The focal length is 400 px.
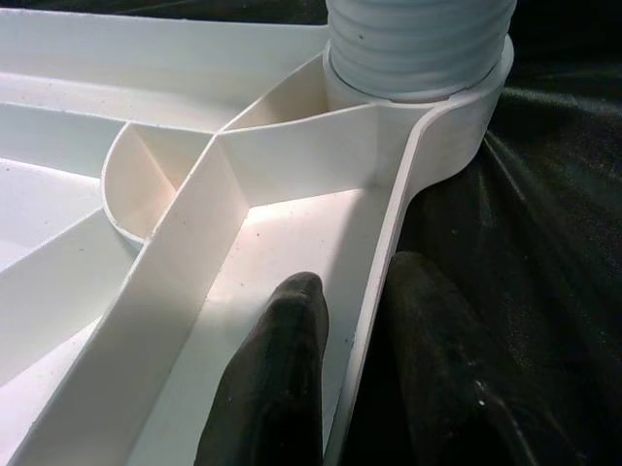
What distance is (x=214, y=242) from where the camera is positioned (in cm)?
13.3

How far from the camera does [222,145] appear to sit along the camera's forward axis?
125 millimetres

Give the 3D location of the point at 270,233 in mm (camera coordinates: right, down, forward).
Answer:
(-17, 1, 144)

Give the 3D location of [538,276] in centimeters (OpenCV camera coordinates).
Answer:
(5.9, 1.2, 10.7)

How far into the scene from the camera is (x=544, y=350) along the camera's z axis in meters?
0.095

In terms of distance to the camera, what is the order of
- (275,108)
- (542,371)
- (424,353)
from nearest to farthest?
(424,353) < (542,371) < (275,108)

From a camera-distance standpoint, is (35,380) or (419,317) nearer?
(419,317)

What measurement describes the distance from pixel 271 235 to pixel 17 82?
0.665 ft

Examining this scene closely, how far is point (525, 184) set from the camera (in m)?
0.126

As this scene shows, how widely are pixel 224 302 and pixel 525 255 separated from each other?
0.299 ft

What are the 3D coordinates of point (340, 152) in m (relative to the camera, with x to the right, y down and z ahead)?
(0.007, -0.025, 0.131)

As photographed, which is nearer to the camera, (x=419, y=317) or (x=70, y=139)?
(x=419, y=317)

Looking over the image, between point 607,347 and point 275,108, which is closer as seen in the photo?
point 607,347

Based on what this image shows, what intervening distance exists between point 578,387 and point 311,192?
0.096m

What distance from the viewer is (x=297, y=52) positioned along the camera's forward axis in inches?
6.22

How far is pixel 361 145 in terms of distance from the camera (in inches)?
5.05

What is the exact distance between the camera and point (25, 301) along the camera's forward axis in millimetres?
117

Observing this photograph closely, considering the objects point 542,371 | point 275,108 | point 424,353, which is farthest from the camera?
point 275,108

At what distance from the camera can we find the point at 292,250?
13.8cm

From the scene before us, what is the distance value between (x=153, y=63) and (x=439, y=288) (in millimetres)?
184

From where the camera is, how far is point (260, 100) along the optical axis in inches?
5.27

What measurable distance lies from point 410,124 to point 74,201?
139 millimetres

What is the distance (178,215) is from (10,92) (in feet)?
0.627
